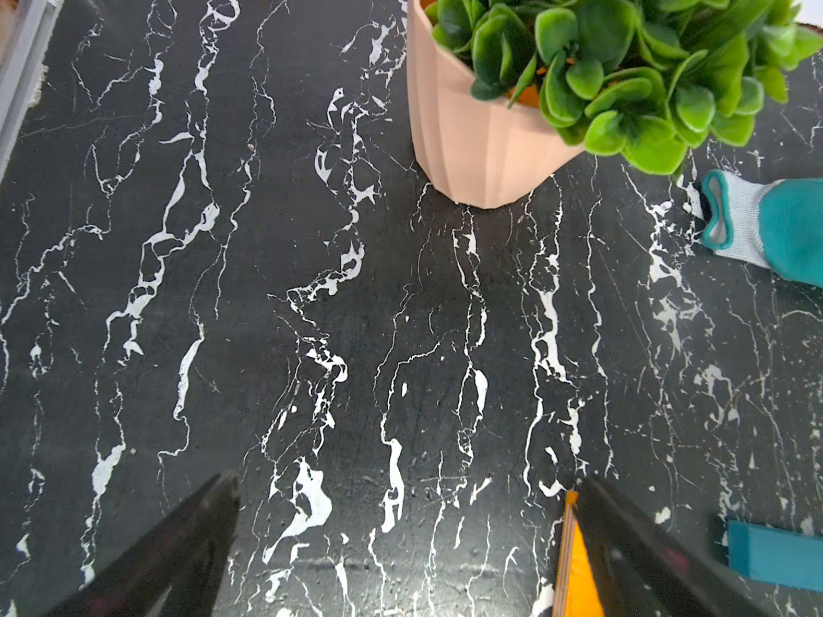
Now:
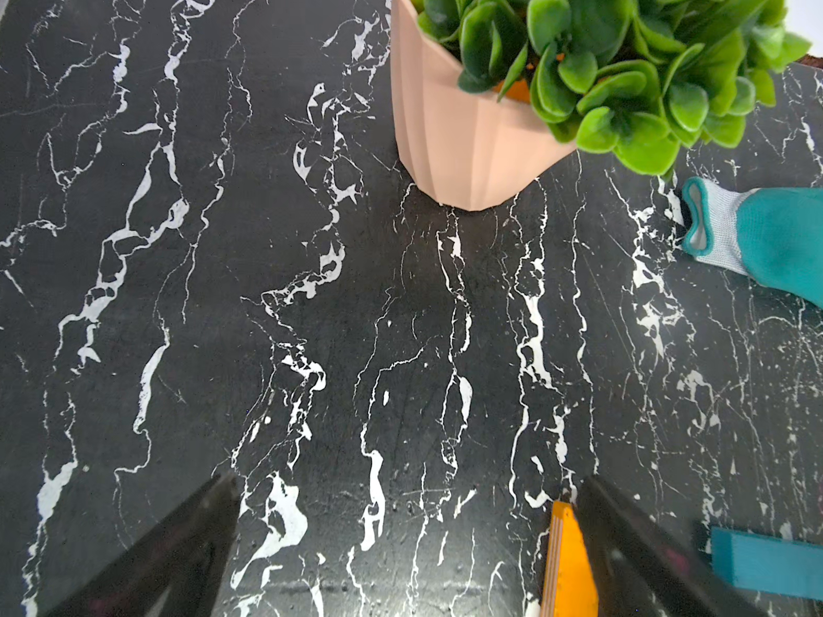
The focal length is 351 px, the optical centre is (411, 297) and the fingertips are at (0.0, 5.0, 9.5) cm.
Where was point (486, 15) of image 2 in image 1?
[497, 28]
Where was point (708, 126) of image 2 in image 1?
[716, 126]
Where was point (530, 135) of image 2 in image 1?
[541, 138]
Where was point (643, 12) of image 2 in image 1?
[648, 20]
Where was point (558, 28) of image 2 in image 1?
[566, 38]
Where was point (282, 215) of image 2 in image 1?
[305, 216]
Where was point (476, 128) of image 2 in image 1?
[489, 132]
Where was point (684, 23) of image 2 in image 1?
[690, 27]
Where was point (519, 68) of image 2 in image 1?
[529, 75]
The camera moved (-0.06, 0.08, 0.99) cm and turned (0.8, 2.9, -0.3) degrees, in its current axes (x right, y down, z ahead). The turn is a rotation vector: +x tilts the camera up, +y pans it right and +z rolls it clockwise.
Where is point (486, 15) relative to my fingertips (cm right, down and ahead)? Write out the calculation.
Same point in image 1: (497, 28)
Lens distortion: small
Without the rotation = (497, 28) rotated by (-0.8, -2.9, 0.3) degrees = (479, 39)
Parallax in y = 39 - 15 = 24 px
Pixels from centre = 39 - 297 = -258 px
Depth = (focal length · move down - pixels from centre · move ahead) / parallax = (351 · 0.08 - (-258) · 0.99) / 24 = (28.08 - (-255.42)) / 24 = 283.5 / 24 = 11.8 cm
Right of the camera ≈ 2.5 cm
Down from the camera ≈ -8.9 cm
From the fingertips = (right, down, depth) - fingertips = (2.5, -8.9, 11.8) - (0.0, 5.0, 9.5) = (2.5, -13.9, 2.3) cm
Between the fingers? no
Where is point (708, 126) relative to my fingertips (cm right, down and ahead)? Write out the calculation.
Same point in image 1: (716, 126)
Lens distortion: small
Without the rotation = (716, 126) rotated by (-0.8, -2.9, 0.3) degrees = (685, 140)
Parallax in x = 685 - 708 = -23 px
Pixels from centre = 685 - 411 = 274 px
Depth = (focal length · move right - pixels from centre · move ahead) / parallax = (351 · (-0.06) - 274 · 0.99) / (-23) = (-21.06 - 271.26) / (-23) = -292.32 / (-23) = 12.7 cm
Right of the camera ≈ 10.8 cm
Down from the camera ≈ -5.8 cm
From the fingertips = (right, down, depth) - fingertips = (10.8, -5.8, 12.7) - (0.0, 5.0, 9.5) = (10.8, -10.8, 3.2) cm
Between the fingers? no
